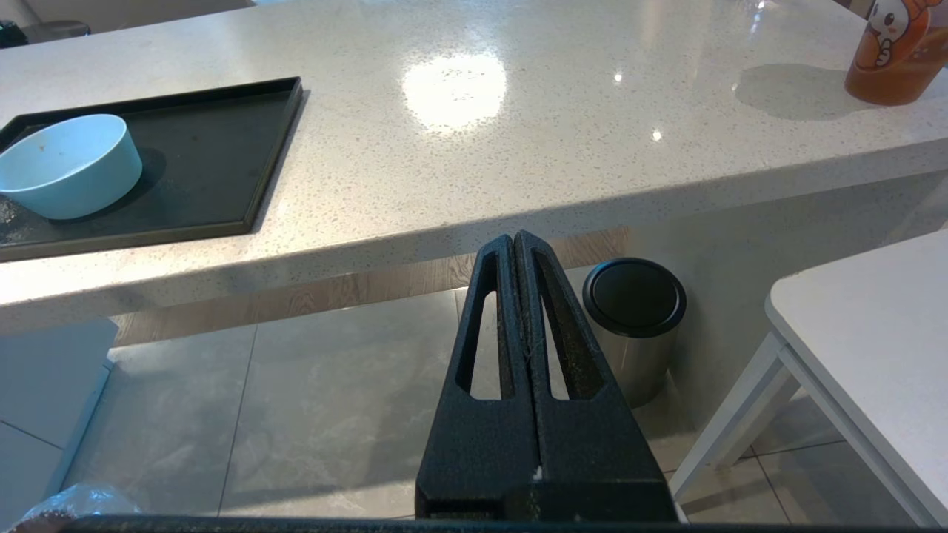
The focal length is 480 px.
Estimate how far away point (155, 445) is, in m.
1.185
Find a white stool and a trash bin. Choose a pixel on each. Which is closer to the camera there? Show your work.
White stool: at (857, 312), depth ≈ 43.5 cm
Trash bin: at (633, 293), depth ≈ 96.8 cm
Comparison: 43.5 < 96.8
Answer: white stool
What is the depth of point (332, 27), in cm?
68.7
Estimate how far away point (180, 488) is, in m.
1.110
